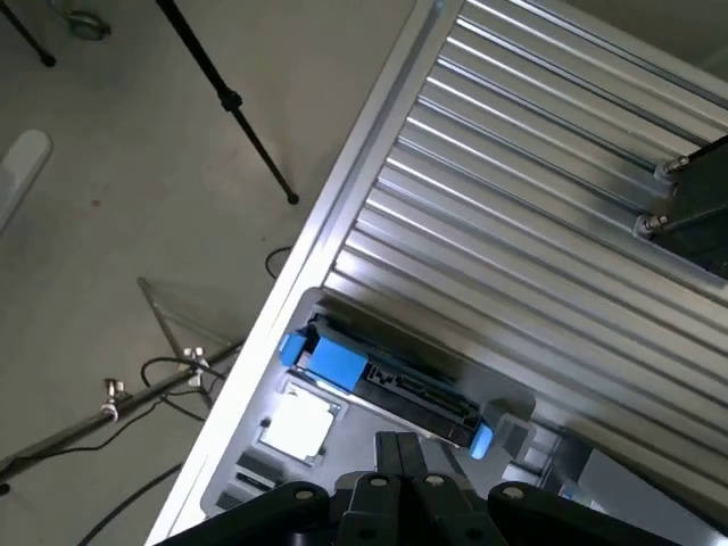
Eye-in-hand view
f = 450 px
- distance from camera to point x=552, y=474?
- 0.361 m
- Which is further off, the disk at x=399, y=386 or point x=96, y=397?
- Point x=96, y=397
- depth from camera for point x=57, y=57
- 1.251 m
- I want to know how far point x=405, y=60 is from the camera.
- 0.386 m
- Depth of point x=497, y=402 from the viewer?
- 0.372 m
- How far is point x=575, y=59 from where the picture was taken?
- 0.387 m
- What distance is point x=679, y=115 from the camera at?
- 0.383 m
